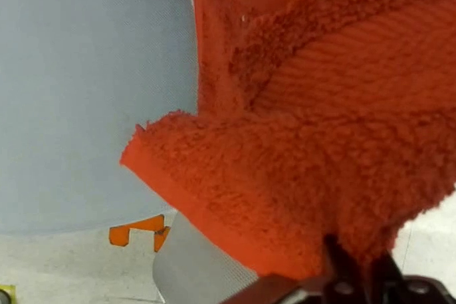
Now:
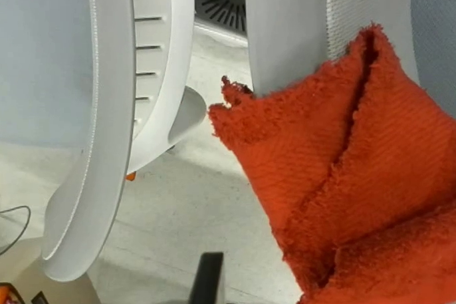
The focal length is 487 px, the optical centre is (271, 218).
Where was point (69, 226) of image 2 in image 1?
hidden
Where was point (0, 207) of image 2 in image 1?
out of view
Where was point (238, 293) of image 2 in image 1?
out of view
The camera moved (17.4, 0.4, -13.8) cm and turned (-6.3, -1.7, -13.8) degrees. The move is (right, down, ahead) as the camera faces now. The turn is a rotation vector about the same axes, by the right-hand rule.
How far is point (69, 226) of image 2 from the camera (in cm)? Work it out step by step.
In image 1: hidden, so can't triangulate
Estimated depth ~ 41.7 cm
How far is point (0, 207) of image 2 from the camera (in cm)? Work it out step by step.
In image 1: out of view, so can't triangulate
Estimated depth ~ 144.8 cm
